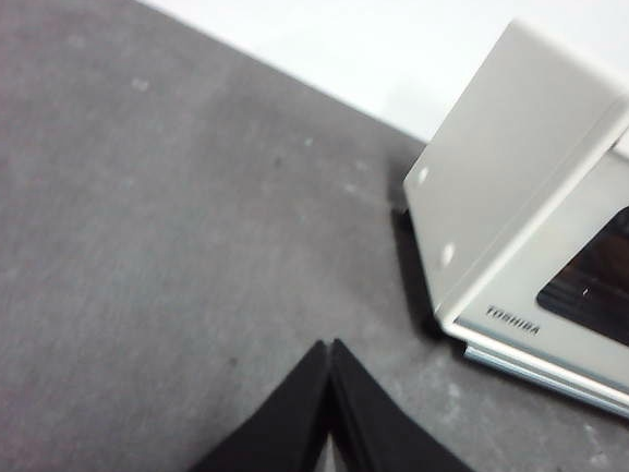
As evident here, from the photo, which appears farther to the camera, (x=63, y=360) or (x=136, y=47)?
(x=136, y=47)

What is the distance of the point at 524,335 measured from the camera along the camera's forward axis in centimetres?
33.1

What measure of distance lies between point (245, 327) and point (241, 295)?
0.084 ft

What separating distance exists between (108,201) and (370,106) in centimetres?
50.5

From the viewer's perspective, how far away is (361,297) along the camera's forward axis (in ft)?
1.191

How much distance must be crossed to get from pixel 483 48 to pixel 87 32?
502 mm

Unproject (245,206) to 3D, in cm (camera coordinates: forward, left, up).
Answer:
(38.8, 5.3, 2.3)

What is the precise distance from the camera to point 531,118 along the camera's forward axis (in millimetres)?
319

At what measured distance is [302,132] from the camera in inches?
22.19

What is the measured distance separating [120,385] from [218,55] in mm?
507

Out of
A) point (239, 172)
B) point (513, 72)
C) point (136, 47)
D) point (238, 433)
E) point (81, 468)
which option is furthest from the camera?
point (136, 47)

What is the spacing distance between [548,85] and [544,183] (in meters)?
0.079

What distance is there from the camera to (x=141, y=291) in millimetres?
273

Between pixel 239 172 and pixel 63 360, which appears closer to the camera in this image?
pixel 63 360

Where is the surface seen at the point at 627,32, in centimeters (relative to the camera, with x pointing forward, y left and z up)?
(67.0, -43.1, 28.1)

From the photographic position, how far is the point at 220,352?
0.265 metres

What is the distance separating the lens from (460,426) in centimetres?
30.3

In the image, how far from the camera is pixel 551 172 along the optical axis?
276 mm

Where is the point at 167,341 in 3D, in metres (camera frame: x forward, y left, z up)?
(0.256, 0.075, -0.054)

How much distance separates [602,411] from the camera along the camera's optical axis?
390mm

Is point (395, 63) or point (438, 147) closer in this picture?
point (438, 147)

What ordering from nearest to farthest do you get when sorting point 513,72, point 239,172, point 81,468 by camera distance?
point 81,468 → point 513,72 → point 239,172

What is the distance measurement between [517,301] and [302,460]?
26.4 centimetres
